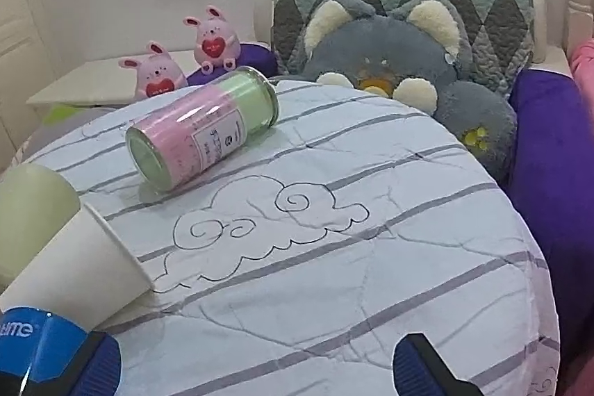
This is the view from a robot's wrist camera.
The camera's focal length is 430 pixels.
Moving the can at (x=187, y=135) over to the white paper cup at (x=83, y=277) requires a horizontal shift in the frame to the left.
The horizontal direction the can at (x=187, y=135) must move in the image to reach the grey plush cat at (x=410, y=54) is right.
the grey plush cat at (x=410, y=54) is the destination; in depth from the camera, the white paper cup at (x=83, y=277) goes farther
In terms of distance from the viewer, the grey plush cat at (x=410, y=54) is, compared with the can at (x=187, y=135), farther.
